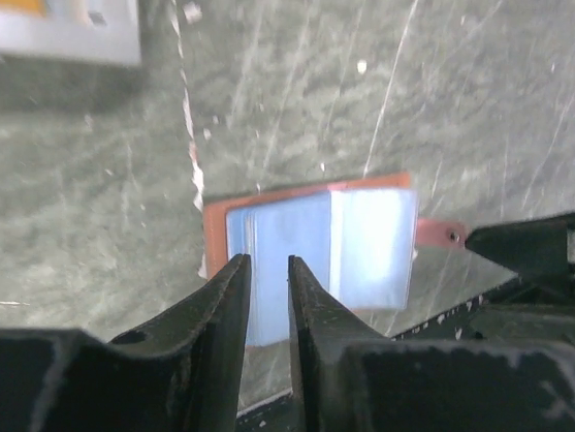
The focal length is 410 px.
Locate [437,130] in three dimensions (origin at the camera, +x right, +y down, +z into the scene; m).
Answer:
(0.115, -0.065, 0.310)

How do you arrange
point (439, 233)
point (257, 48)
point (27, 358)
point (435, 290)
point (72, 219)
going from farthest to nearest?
point (435, 290), point (439, 233), point (257, 48), point (72, 219), point (27, 358)

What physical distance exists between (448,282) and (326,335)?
328 millimetres

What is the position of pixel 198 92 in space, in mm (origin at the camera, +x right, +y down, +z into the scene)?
(-47, -65, 212)

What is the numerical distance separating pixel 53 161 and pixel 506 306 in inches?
8.53

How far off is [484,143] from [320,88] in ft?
0.58

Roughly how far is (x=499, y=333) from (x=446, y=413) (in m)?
0.17

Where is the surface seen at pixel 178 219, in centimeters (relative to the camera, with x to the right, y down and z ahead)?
(-6.1, 0.2, 22.5)

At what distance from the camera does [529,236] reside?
218mm

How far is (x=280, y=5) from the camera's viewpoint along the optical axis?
0.726 ft

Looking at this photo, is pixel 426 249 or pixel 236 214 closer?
pixel 236 214

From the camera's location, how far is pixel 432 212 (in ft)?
1.09

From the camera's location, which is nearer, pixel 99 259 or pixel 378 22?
pixel 99 259

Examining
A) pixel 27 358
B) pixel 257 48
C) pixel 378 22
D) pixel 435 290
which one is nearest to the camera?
pixel 27 358

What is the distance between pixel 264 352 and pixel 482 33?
11.35 inches

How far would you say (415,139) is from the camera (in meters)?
0.30

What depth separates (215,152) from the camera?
226 millimetres

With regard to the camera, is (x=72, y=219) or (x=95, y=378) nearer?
(x=95, y=378)

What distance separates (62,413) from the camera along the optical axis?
3.7 cm

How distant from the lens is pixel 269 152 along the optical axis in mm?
243

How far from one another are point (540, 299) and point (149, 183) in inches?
15.59

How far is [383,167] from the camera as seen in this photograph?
293 millimetres

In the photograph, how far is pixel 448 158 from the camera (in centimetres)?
32.6
